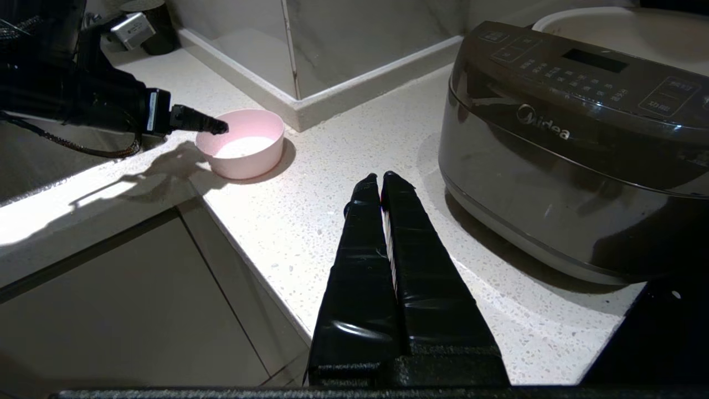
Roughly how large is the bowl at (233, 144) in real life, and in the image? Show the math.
True size: about 12.0 cm
Edges: (195, 144), (282, 144)
Apparent size = 282 - 195 = 87 px
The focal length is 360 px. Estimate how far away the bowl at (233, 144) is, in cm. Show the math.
Distance from the camera = focal length * true size / apparent size = 360 * 12.0 / 87 = 49.7 cm
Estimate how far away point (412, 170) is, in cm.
48.2
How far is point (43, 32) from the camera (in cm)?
29.5
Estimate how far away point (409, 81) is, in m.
0.666
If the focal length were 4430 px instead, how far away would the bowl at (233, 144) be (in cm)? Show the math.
Distance from the camera = focal length * true size / apparent size = 4430 * 12.0 / 87 = 611.0 cm
